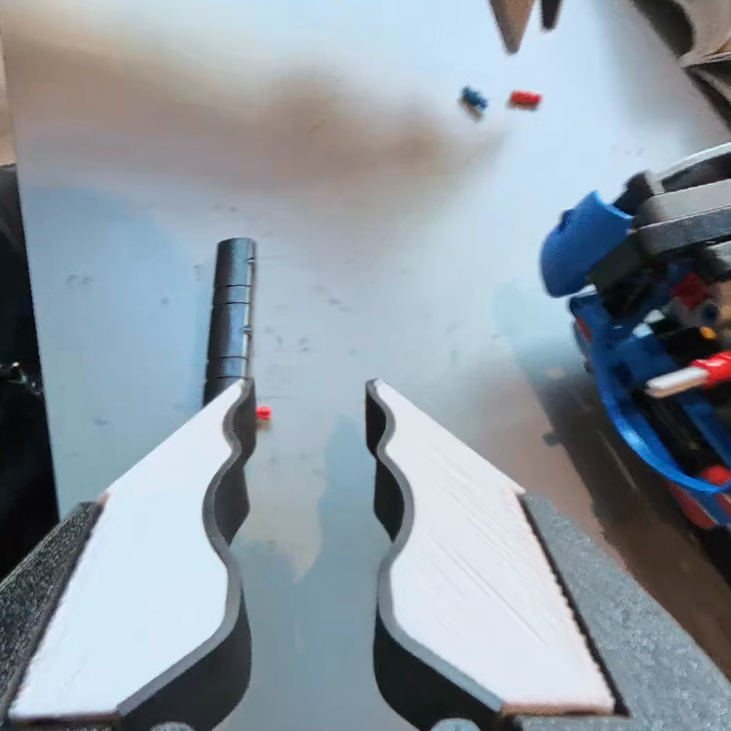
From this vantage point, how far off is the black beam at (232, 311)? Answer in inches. approx. 7.9 in
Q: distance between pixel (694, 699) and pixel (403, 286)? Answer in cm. approx. 18.1 cm
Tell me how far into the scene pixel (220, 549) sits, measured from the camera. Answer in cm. approx. 8.0 cm
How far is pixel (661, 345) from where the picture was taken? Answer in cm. approx. 19.1 cm
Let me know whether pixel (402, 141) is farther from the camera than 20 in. no
